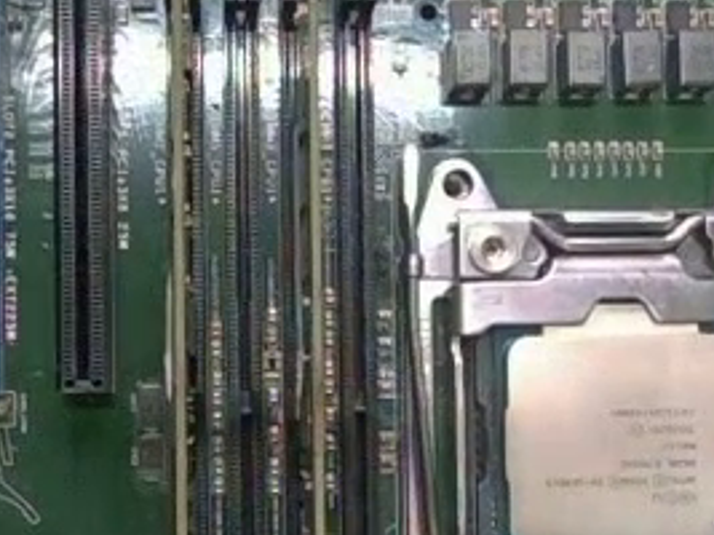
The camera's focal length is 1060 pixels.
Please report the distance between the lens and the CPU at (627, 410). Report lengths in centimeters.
Around 19.1 cm.
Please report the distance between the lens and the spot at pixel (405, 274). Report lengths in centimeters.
Around 19.3 cm.
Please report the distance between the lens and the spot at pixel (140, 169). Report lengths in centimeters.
Around 19.3 cm.
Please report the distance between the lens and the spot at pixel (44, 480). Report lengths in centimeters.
Around 18.5 cm.
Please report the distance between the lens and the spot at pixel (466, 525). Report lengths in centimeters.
Around 18.8 cm.
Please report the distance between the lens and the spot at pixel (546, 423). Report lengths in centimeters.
Around 18.9 cm.
